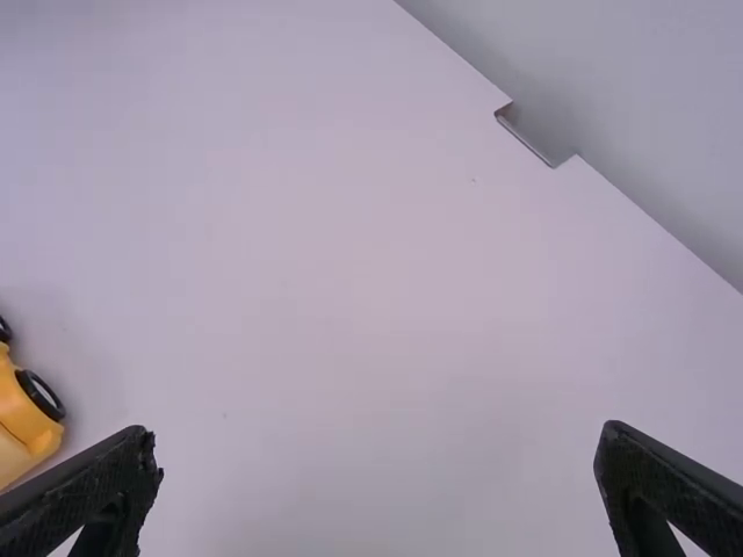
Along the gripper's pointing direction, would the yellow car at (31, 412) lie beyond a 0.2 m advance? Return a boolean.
false
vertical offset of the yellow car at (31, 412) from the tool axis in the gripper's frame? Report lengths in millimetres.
down by 56
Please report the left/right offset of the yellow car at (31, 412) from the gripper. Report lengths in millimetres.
left by 142
